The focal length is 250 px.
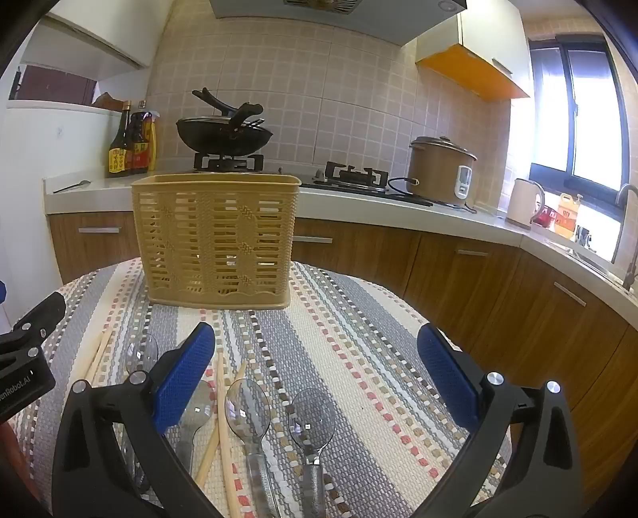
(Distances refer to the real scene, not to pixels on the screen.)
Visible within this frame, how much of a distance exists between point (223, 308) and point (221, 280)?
1.42 inches

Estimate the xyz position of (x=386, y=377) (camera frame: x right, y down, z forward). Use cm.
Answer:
(6.3, 10.9, 20.3)

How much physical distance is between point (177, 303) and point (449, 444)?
1.027 feet

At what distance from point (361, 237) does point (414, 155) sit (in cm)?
54.6

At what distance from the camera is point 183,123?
0.534 metres

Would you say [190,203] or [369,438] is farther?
[190,203]

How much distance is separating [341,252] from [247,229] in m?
0.319

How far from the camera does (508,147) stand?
895 mm

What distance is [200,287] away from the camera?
253 mm

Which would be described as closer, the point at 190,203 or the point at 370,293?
the point at 190,203

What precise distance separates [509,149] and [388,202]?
41.21 inches

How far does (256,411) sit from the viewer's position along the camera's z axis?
158mm

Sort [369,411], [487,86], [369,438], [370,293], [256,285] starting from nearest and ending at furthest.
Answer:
1. [369,438]
2. [369,411]
3. [256,285]
4. [370,293]
5. [487,86]

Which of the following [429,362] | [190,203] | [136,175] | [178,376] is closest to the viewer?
[178,376]

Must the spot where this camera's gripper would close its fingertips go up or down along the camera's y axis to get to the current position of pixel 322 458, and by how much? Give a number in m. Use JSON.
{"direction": "down", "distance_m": 0.100}

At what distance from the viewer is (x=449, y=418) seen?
0.157m

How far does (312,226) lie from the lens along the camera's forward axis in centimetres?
48.9

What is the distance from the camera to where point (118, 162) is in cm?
56.5

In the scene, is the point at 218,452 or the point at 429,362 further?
the point at 218,452

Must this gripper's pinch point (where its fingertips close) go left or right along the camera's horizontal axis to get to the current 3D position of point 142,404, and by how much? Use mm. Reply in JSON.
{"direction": "left", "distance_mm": 52}

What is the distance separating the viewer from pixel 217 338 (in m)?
0.224

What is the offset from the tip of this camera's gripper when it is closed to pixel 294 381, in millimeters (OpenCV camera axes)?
(-21, 68, 63)

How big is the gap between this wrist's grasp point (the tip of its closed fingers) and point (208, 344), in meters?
0.059

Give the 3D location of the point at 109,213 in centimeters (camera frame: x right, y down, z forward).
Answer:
(-45.7, -10.1, 38.7)

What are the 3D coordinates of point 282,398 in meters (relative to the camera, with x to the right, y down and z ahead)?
(-0.028, 0.111, 0.173)

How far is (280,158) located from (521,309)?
3.605 ft

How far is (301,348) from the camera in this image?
9.07 inches
